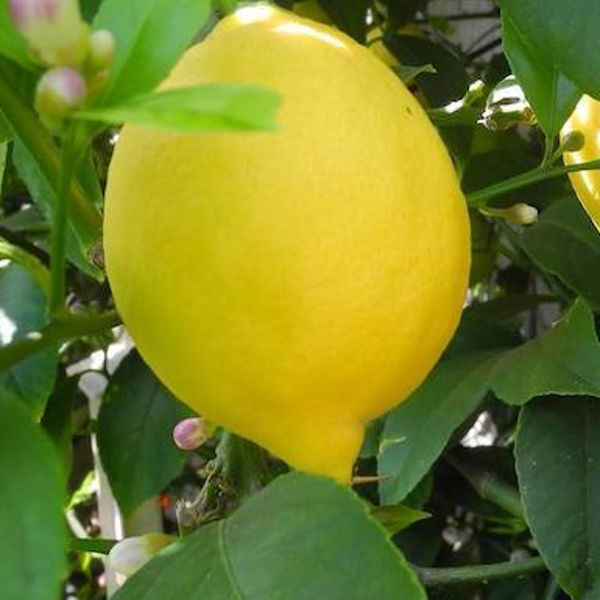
I'm curious how wide the lemon fruit at (292, 242) is. In centimeters, please. Return JSON.
Answer: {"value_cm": 8.0}
What is the true 3D distance from the lemon fruit at (292, 242) to the cluster of buds at (58, 36) in centimeters? Return JSON.
Answer: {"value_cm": 5.4}
Estimate how far from the lens the lemon fruit at (292, 242) is. In centimeters, please. Return JSON.
Answer: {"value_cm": 32.7}
